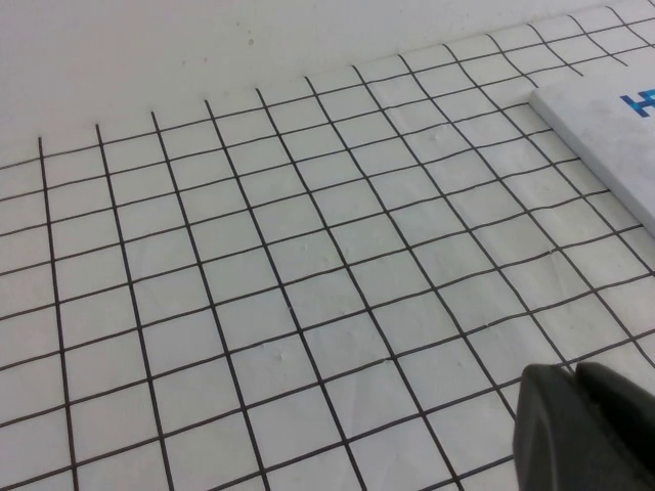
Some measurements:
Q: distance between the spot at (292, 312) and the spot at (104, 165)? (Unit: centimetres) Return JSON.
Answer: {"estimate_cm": 23.3}
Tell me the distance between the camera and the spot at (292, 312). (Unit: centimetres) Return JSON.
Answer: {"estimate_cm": 43.2}
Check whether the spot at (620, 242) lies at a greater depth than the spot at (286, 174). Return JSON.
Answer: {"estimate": false}
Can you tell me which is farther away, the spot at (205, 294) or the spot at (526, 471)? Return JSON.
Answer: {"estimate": "spot at (205, 294)"}
